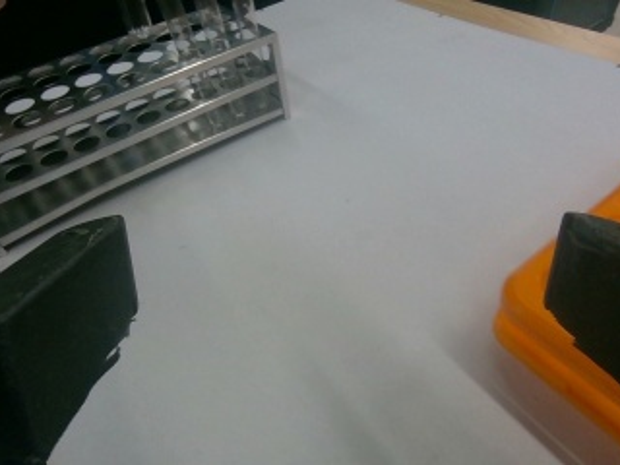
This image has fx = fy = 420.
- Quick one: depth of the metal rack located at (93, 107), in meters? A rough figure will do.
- Estimated at 0.27 meters.
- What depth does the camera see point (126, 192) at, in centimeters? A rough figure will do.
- Looks like 32 centimeters.
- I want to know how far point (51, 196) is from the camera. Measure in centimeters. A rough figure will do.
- Somewhere near 30 centimeters.
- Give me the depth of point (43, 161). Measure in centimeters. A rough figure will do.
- About 29 centimeters from the camera.
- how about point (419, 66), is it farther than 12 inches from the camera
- yes
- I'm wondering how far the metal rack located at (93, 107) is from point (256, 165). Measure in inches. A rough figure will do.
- About 5 inches, straight-line.
